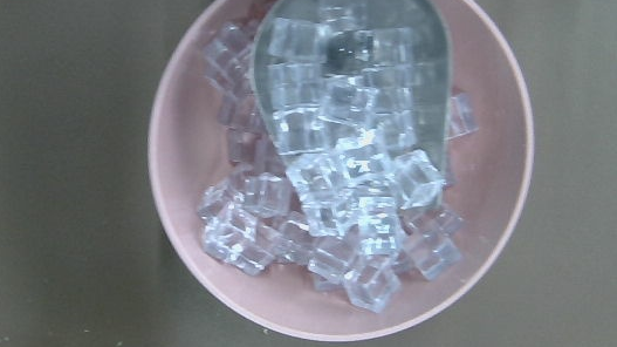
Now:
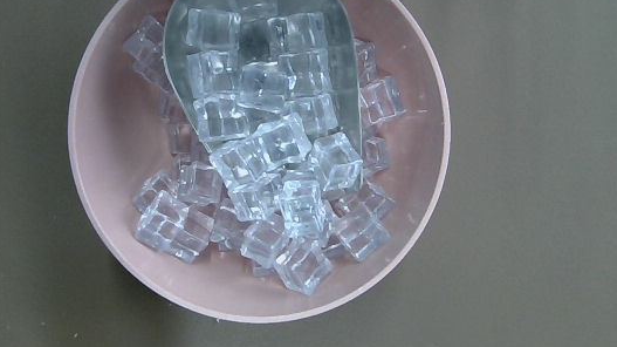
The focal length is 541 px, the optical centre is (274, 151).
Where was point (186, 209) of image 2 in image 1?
[253, 220]
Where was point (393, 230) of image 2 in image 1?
[464, 249]
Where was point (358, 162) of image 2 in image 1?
[440, 181]
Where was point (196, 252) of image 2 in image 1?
[258, 264]
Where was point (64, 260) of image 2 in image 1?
[112, 266]
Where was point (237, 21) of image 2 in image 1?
[323, 33]
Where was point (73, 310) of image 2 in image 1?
[118, 317]
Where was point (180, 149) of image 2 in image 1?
[244, 158]
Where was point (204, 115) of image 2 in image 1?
[283, 127]
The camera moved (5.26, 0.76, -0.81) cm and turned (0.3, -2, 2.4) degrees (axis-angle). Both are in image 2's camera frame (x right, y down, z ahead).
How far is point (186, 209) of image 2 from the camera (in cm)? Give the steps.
In image 1: (253, 220)
Lens distortion: small
With the camera's turn undone = (253, 220) rotated by (-0.3, 2, -2.4) degrees = (275, 223)
Parallax in x = 275 − 186 = 89 px
Pixels from centre = 275 − 274 = 1 px
Depth = (focal length × move right − pixels from centre × move ahead) ÷ parallax = (541 × 5.26 − 1 × (-0.81)) ÷ 89 = (2845.66 − (-0.81)) ÷ 89 = 2846.47 ÷ 89 = 32.0 cm
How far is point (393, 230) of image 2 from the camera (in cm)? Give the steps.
In image 1: (464, 249)
Lens distortion: small
With the camera's turn undone = (464, 249) rotated by (-0.3, 2, -2.4) degrees = (490, 245)
Parallax in x = 490 − 393 = 97 px
Pixels from centre = 490 − 274 = 216 px
Depth = (focal length × move right − pixels from centre × move ahead) ÷ parallax = (541 × 5.26 − 216 × (-0.81)) ÷ 97 = (2845.66 − (-174.96)) ÷ 97 = 3020.62 ÷ 97 = 31.1 cm
